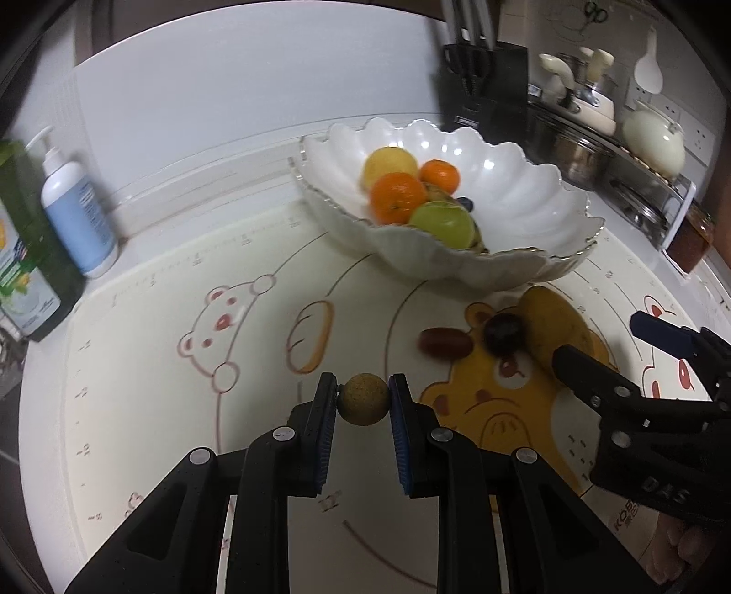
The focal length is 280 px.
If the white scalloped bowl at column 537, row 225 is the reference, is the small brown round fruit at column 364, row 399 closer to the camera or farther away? Closer.
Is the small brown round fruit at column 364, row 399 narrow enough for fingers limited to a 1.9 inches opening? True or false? True.
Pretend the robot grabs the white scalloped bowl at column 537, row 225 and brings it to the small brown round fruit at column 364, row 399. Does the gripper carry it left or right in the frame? Left.
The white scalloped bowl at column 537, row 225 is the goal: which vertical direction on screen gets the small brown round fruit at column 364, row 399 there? Up.
